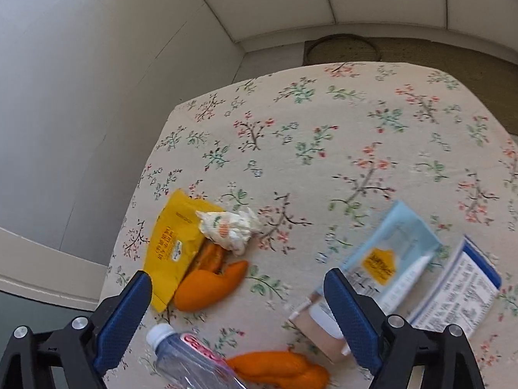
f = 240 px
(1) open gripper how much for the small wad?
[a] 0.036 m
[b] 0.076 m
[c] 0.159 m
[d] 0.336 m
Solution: [a]
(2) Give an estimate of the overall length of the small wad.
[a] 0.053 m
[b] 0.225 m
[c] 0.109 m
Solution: [a]
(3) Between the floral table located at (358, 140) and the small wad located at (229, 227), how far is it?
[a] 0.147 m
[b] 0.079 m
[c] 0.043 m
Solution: [a]
